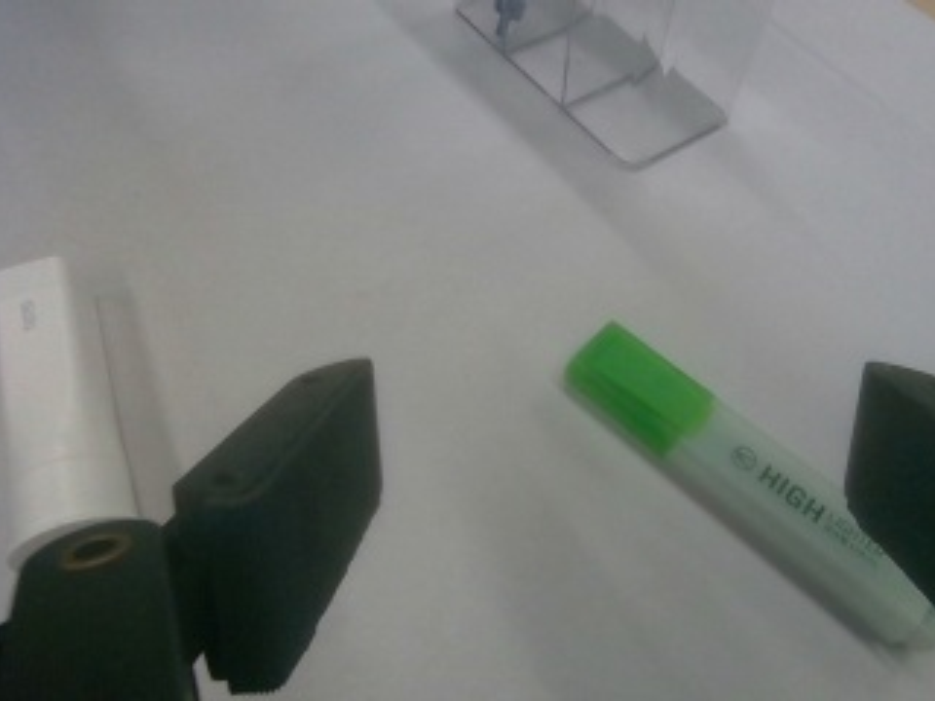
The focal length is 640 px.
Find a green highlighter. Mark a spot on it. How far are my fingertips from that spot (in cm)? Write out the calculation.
Where the fingertips would meet: at (604, 387), depth ≈ 11.2 cm
Green highlighter: at (731, 474), depth ≈ 17.4 cm
Forward = object depth − fingertip depth = 17.4 − 11.2 = 6.2 cm
Right of the fingertips ≈ 4.0 cm
Down from the fingertips ≈ 2.7 cm
Straight-line distance = √(forward² + right² + down²) = √(6.2² + 4.0² + 2.7²) = 7.9 cm
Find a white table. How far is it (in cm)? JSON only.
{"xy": [302, 176], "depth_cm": 23.3}
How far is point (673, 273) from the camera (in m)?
0.224
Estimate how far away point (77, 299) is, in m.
0.182
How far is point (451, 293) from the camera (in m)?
0.212
